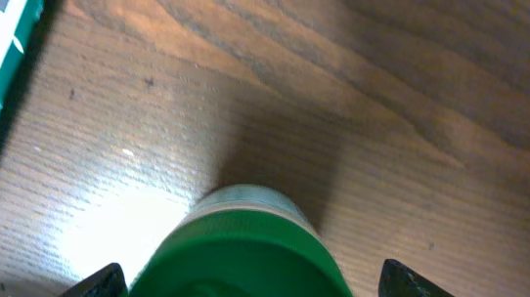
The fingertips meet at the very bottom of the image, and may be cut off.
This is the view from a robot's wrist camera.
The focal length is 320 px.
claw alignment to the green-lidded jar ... left by 0.001 m; up by 0.015 m
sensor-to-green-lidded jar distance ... 0.075 m
